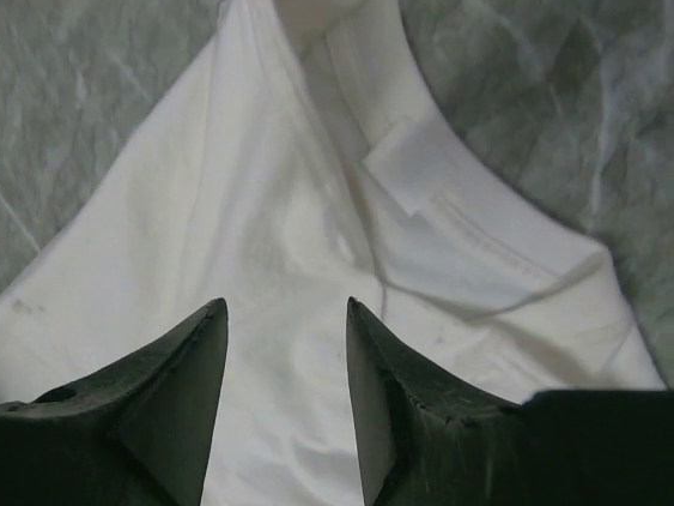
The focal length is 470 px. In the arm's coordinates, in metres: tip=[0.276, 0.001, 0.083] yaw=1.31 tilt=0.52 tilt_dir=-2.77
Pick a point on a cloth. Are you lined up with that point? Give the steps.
Cloth: pixel (298, 179)
Spot straight below the gripper: (345, 225)
Gap right in the image ≈ -0.022 m
Gap up in the image ≈ 0.019 m
Image right, in the arm's axes = (cos(yaw), sin(yaw)) = (cos(1.31), sin(1.31)) = (0.258, 0.966)
Image up, in the arm's axes = (-sin(yaw), cos(yaw)) = (-0.966, 0.258)
Move = gap right × image right + gap up × image up = -0.022 × (0.258, 0.966) + 0.019 × (-0.966, 0.258) = (-0.024, -0.016) m
New position = tip + move = (0.276, 0.001) + (-0.024, -0.016) = (0.252, -0.015) m
Length of the move = √((-0.024)² + (-0.016)²) = 0.029 m
Lined up (within 0.02 m)? 0.029 ≥ 0.02, so no
